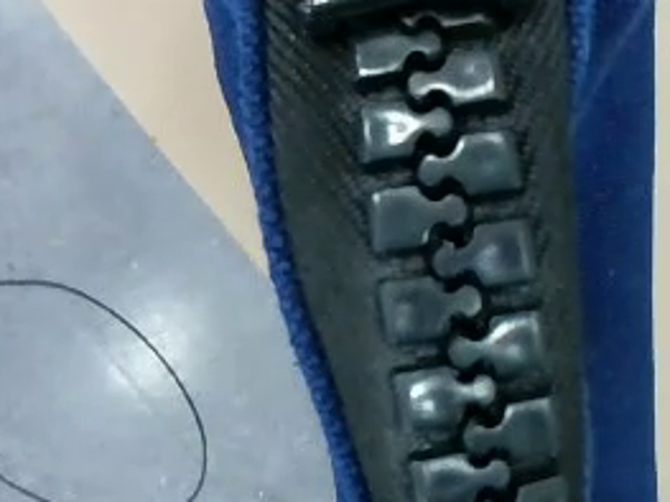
1. Depth check: which is nearer the camera, the spot at column 113, row 103 or the spot at column 444, row 87?
Options: the spot at column 444, row 87 | the spot at column 113, row 103
the spot at column 444, row 87
2. If you stretched a string from the spot at column 3, row 294 straight to the spot at column 464, row 52, how long would it be?
Options: 56.7 centimetres | 146.7 centimetres | 35.3 centimetres | 91.2 centimetres
146.7 centimetres
3. depth check: the spot at column 439, row 375 beyond the spot at column 3, row 294?
Options: No | Yes
No
